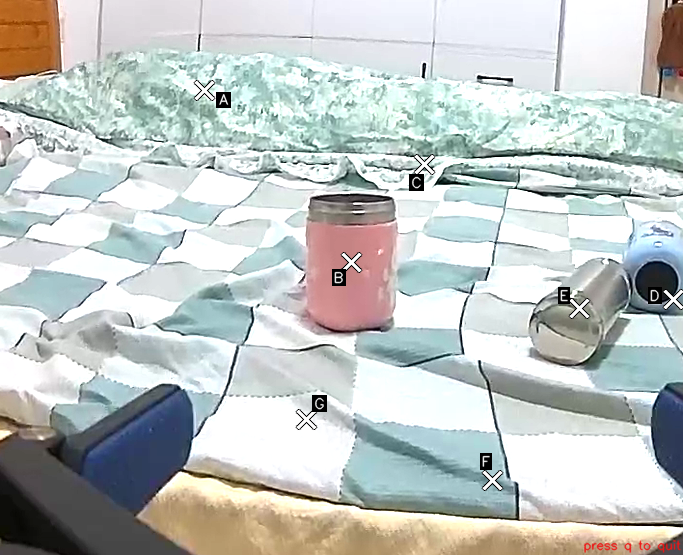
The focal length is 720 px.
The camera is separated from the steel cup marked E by fifty-eight centimetres.
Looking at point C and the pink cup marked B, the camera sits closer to the pink cup marked B.
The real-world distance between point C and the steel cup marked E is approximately seventy-one centimetres.
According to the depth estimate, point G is forty-seven centimetres from the camera.
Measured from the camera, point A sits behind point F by one hundred five centimetres.
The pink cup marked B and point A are ninety-six centimetres apart.
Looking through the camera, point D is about sixty-eight centimetres away.
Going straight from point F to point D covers thirty-nine centimetres.
